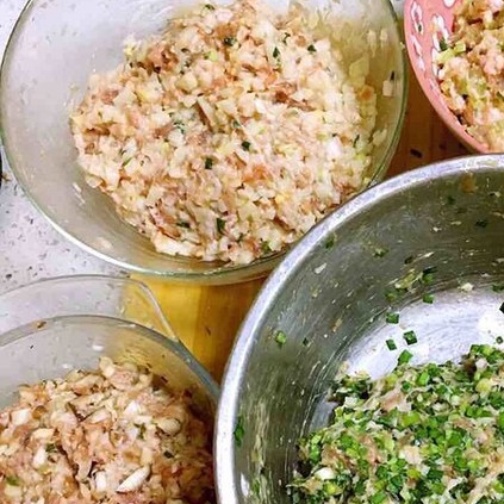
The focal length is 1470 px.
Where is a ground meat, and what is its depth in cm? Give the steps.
Location: (229, 131)
Endpoints: (81, 162), (374, 100)
Size in pixels = sqrt((374 - 81)^2 + (162 - 100)^2) = 299 px
True size ≈ 17.4 cm
Distance from the camera = focal length * true size / size in pixels = 1470 * 17.4 / 299 = 85.5 cm
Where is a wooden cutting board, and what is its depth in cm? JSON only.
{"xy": [210, 346], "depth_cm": 87.3}
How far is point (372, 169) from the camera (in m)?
0.851
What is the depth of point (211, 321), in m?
0.874
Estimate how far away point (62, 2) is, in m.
0.883
